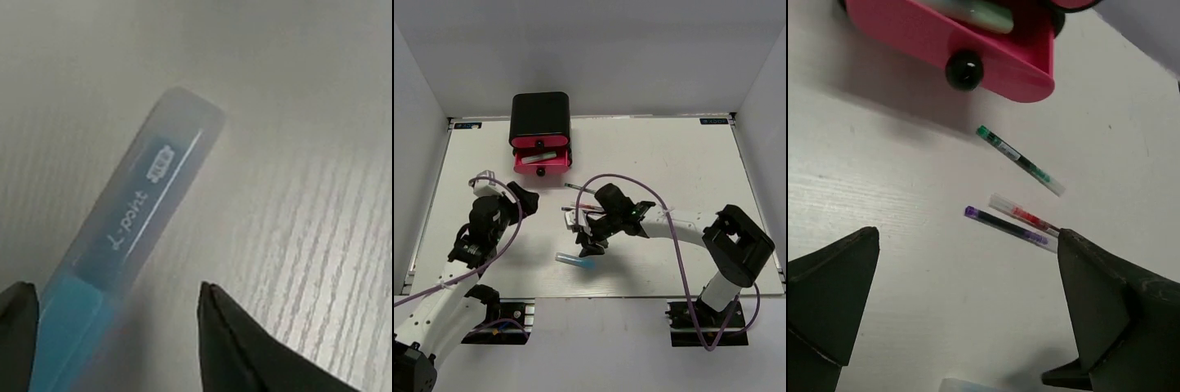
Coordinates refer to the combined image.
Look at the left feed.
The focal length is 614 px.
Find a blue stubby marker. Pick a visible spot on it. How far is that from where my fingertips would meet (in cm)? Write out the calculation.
Where the fingertips would meet: pixel (116, 299), depth: about 14.9 cm
Blue stubby marker: pixel (125, 231), depth: about 20.7 cm
Ahead = object depth - fingertip depth = 20.7 - 14.9 = 5.8 cm
Right of the fingertips: about 0.1 cm
Down from the fingertips: about -1.6 cm
Straight-line distance = sqrt(ahead^2 + right^2 + down^2) = sqrt(5.8^2 + 0.1^2 + (-1.6)^2) = 6.0 cm
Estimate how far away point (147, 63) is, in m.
0.218
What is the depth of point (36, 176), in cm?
21.5
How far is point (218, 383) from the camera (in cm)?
11.9
